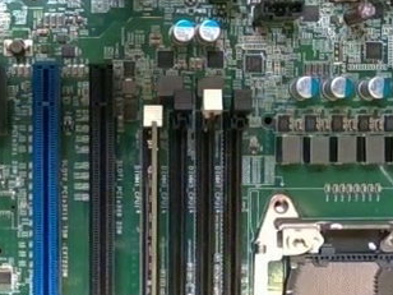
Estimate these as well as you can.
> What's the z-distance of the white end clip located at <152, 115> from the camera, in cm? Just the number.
17.2
